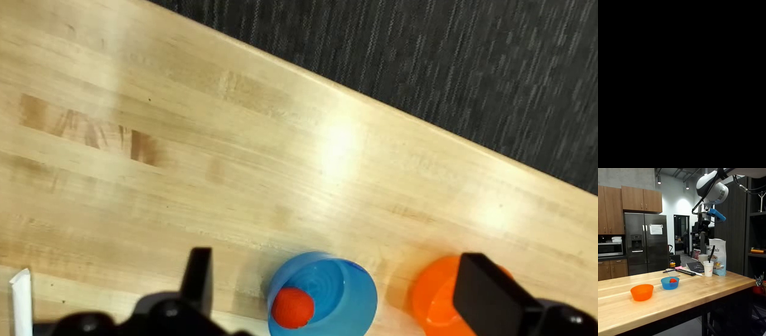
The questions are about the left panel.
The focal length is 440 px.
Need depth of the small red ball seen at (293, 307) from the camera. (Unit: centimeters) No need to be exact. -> 45
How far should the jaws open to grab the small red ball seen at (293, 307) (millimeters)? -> 41
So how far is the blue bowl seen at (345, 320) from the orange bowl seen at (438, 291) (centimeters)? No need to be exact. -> 11
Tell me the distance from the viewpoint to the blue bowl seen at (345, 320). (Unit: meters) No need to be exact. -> 0.50
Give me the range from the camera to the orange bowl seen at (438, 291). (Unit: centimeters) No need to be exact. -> 51
